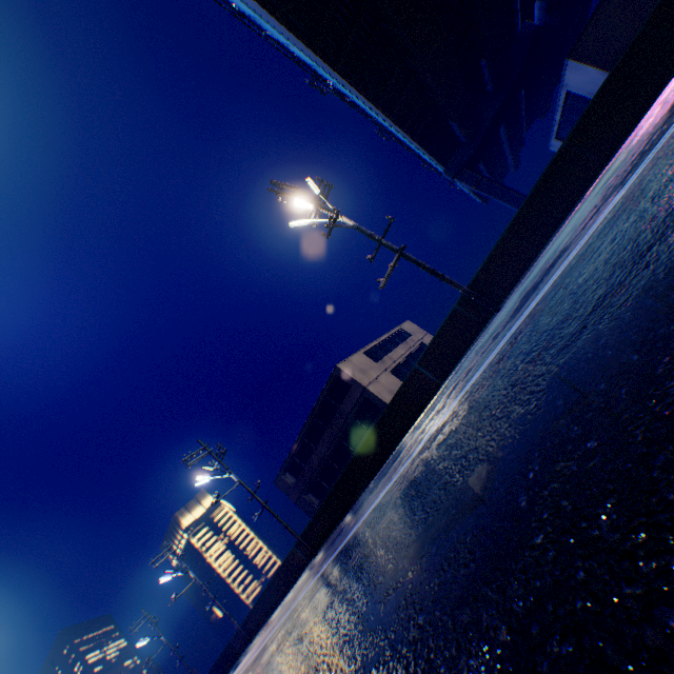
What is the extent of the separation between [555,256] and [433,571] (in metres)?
6.01

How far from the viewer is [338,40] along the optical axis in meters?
17.7

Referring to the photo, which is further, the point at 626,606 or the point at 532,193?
the point at 532,193

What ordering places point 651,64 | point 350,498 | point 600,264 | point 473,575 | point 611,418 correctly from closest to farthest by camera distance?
point 611,418 → point 473,575 → point 600,264 → point 651,64 → point 350,498

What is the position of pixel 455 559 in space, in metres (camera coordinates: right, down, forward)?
(0.48, 0.90, 1.36)

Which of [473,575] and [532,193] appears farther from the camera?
[532,193]

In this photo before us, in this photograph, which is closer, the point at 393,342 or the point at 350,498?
the point at 350,498

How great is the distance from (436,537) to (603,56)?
24103 mm

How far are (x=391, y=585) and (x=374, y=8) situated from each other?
81.5 ft

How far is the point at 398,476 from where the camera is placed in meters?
5.66

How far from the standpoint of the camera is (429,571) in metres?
1.54

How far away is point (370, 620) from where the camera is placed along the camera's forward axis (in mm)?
1859

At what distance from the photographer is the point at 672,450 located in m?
0.71

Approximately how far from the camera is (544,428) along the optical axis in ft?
4.60

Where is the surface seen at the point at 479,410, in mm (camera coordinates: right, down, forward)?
(1255, 644, 2965)

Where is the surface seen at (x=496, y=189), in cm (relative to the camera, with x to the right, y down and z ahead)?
(1946, -1804, 4109)

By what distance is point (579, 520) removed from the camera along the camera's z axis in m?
0.83

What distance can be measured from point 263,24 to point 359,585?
21.4 m

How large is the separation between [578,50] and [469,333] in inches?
646

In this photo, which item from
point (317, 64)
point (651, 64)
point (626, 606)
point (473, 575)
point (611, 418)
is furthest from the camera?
point (317, 64)

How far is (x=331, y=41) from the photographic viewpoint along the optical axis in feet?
57.6

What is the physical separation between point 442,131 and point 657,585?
4227cm

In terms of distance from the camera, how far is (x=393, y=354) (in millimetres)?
33875
